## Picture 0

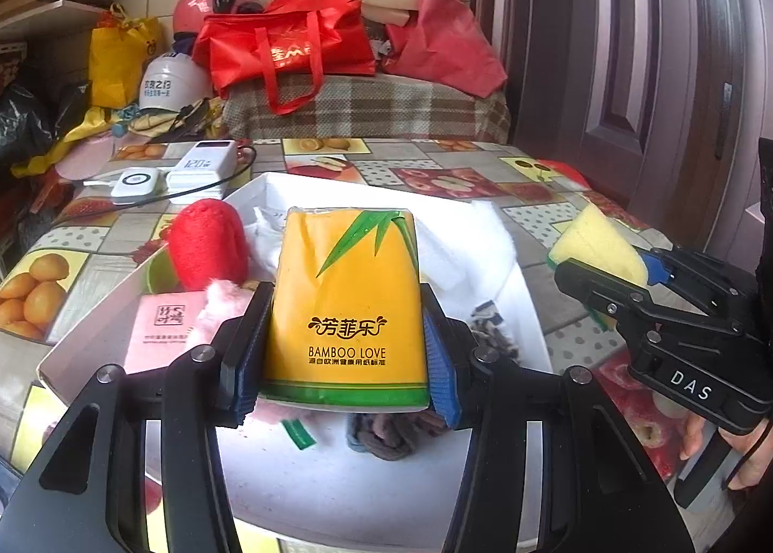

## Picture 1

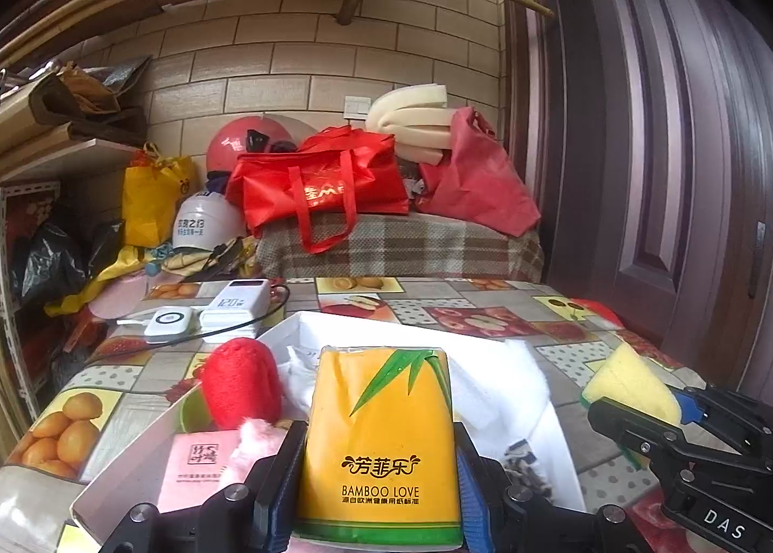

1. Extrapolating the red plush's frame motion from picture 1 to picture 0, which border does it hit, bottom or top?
Top.
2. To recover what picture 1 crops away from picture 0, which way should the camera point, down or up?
Down.
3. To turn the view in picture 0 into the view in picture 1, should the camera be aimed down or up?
Up.
